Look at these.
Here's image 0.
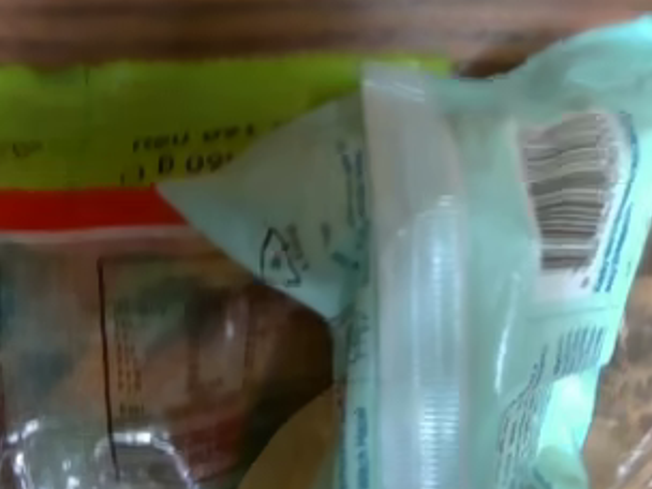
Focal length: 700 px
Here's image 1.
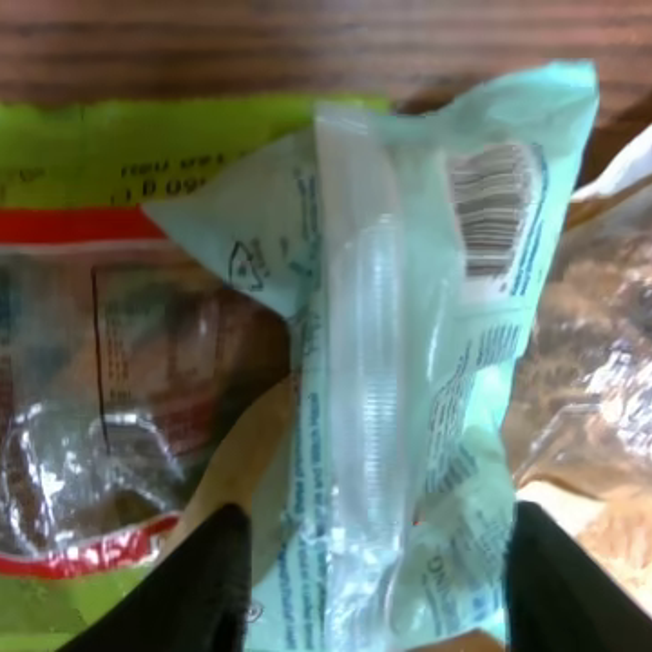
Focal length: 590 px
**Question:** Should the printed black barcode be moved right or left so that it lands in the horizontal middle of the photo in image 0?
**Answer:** Left

